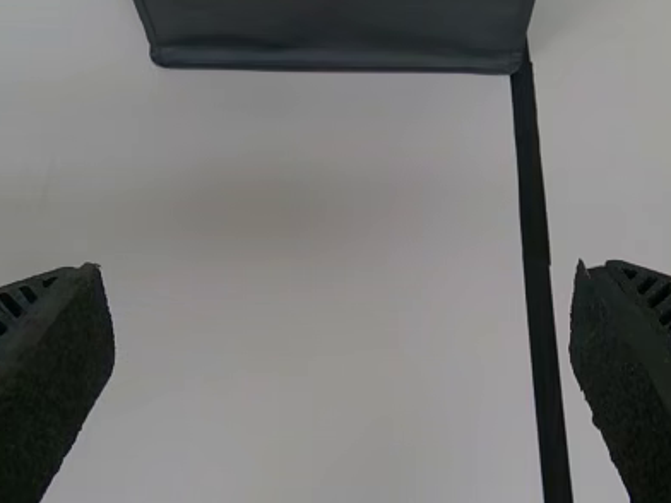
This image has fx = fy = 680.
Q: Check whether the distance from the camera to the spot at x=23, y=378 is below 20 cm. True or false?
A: true
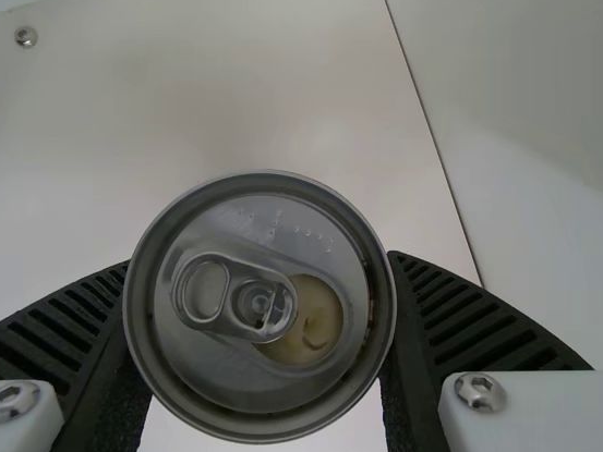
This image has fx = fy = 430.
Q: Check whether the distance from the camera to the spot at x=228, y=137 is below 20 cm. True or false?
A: false
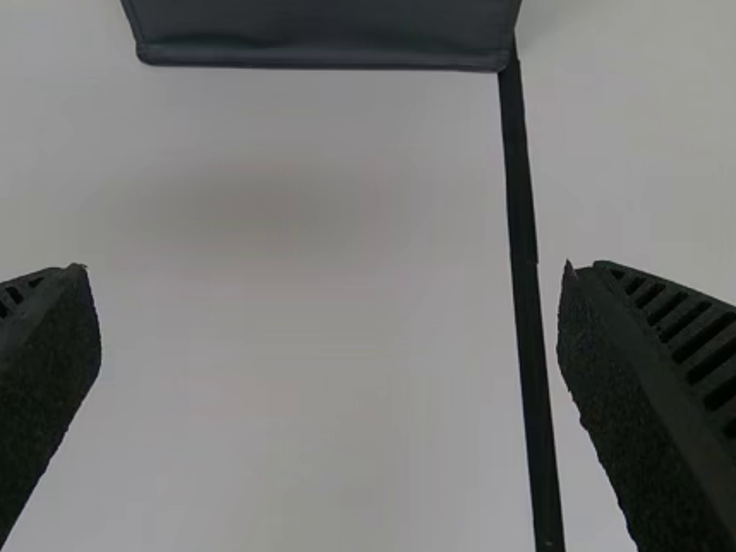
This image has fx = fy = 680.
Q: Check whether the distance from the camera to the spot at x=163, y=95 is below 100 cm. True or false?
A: true
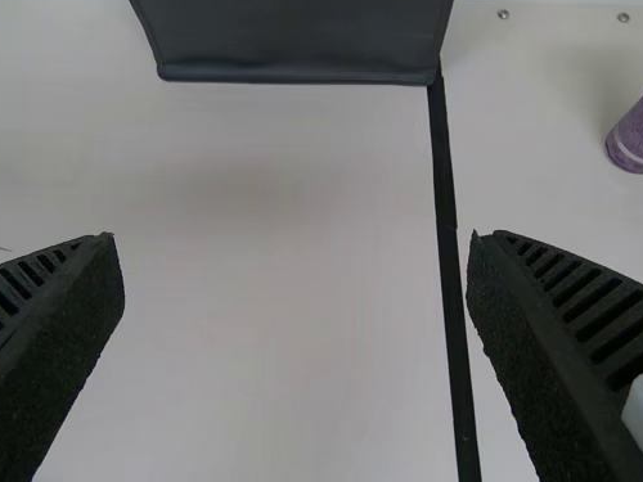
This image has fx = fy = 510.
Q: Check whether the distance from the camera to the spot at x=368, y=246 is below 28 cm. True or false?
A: false
